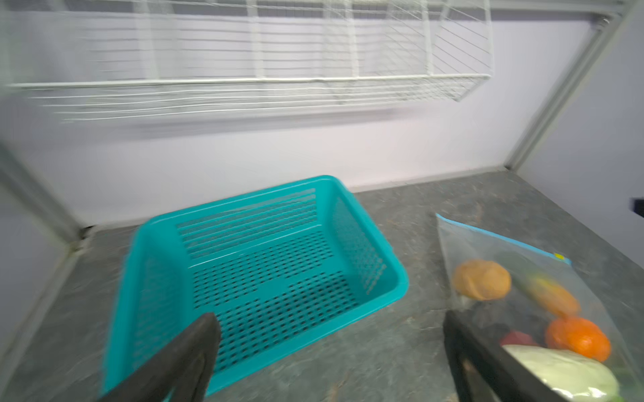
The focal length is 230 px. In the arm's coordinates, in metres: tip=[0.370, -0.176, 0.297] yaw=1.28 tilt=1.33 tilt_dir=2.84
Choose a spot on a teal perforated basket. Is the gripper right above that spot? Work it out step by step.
Teal perforated basket: pixel (265, 265)
Going straight down, the gripper lands: below the picture
Gap right in the picture ~ -0.098 m
Gap up in the picture ~ 0.215 m
Picture right, in the arm's axes = (cos(yaw), sin(yaw)) = (cos(1.28), sin(1.28)) = (0.287, 0.958)
Picture up, in the arm's axes = (-sin(yaw), cos(yaw)) = (-0.958, 0.287)
Move = gap right * picture right + gap up * picture up = -0.098 * (0.287, 0.958) + 0.215 * (-0.958, 0.287) = (-0.234, -0.032) m
Target = tip + move = (0.370, -0.176) + (-0.234, -0.032) = (0.136, -0.208) m
Length of the move = sqrt((-0.234)**2 + (-0.032)**2) = 0.236 m
Lined up (within 0.02 m)? 0.236 >= 0.02, so no
